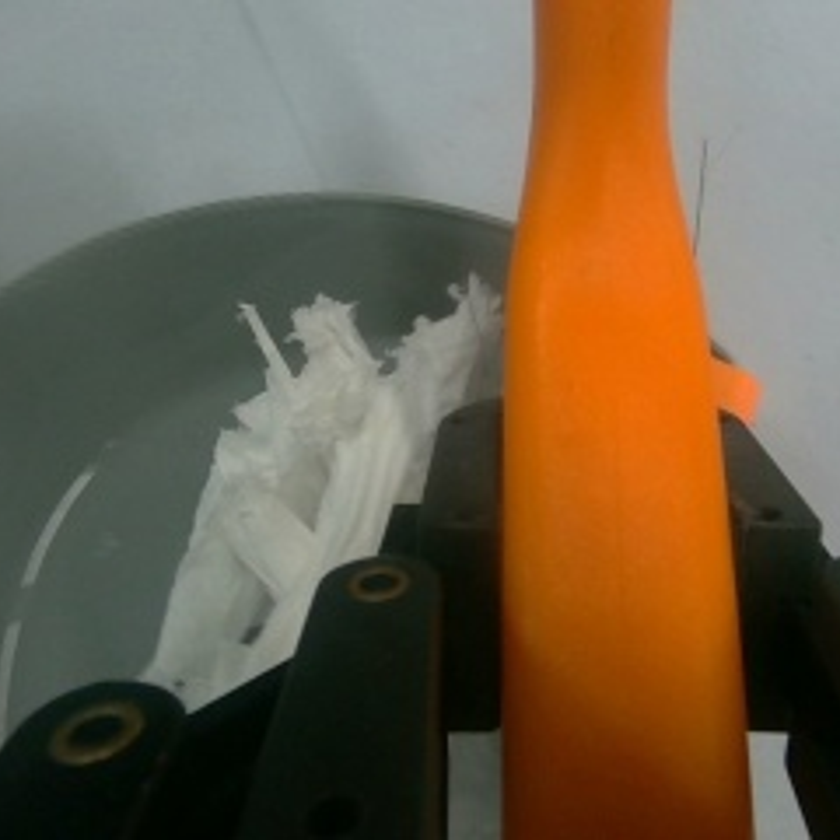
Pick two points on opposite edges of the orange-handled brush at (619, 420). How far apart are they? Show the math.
True span: about 2.2 cm
Endpoints: (505, 420), (715, 420)
Apparent span = 715 - 505 = 210 px
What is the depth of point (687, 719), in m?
0.067
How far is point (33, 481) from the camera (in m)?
0.171
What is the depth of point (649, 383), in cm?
7.9
